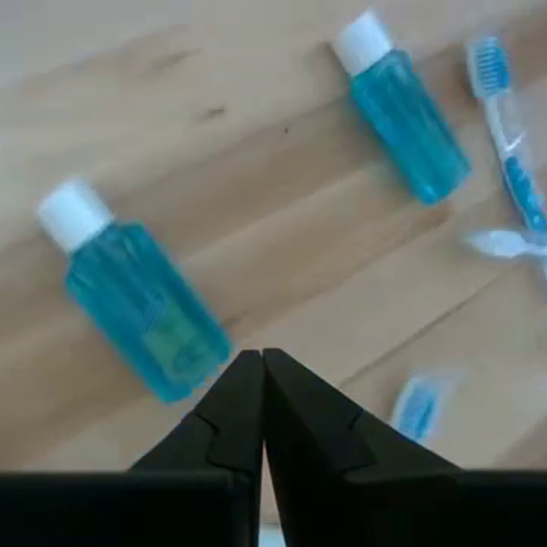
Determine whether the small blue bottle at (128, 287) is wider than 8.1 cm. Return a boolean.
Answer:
false
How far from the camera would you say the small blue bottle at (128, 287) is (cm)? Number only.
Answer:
18.1
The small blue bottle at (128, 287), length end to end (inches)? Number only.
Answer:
3.5
